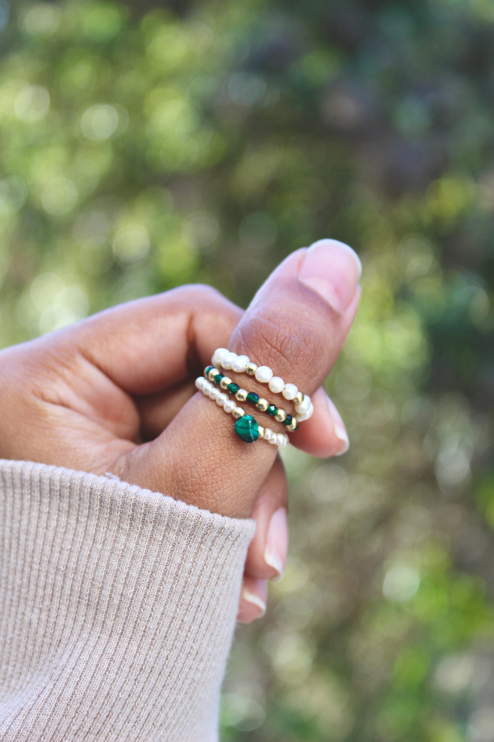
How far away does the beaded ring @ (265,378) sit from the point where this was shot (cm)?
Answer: about 15.1 centimetres
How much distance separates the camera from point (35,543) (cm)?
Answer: about 16.1 centimetres
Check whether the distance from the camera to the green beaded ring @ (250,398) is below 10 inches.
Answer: yes
